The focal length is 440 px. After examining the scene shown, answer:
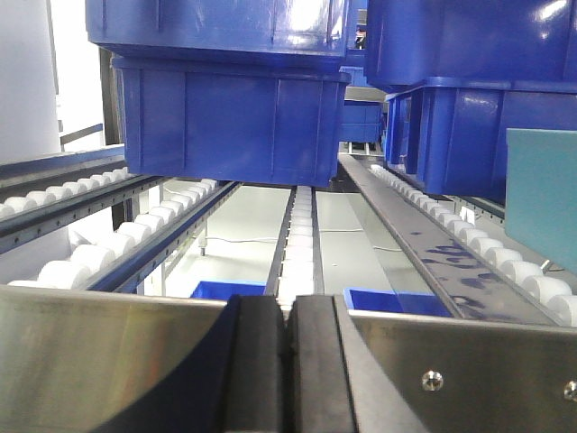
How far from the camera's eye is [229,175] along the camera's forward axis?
0.70 m

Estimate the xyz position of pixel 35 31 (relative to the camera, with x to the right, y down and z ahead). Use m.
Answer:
(-0.546, -0.375, 1.016)

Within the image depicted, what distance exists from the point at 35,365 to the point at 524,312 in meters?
0.25

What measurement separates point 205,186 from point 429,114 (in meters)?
0.35

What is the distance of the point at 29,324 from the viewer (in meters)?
0.21

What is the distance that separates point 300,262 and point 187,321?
177 millimetres

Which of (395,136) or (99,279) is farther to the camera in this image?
(395,136)

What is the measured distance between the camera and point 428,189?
671 mm

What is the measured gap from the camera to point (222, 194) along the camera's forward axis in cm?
68.2

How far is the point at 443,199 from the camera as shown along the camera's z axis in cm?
67.4

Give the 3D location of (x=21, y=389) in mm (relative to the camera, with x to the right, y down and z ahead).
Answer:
(-116, 87, 204)

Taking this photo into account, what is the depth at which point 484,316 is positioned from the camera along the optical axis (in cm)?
24.3

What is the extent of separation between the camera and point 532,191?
1.376 feet

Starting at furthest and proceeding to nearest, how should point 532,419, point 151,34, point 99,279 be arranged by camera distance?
point 151,34, point 99,279, point 532,419

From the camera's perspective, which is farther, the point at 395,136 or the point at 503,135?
the point at 395,136

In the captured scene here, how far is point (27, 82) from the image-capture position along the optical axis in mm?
1008

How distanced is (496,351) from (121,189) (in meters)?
0.62

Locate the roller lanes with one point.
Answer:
(297, 244)
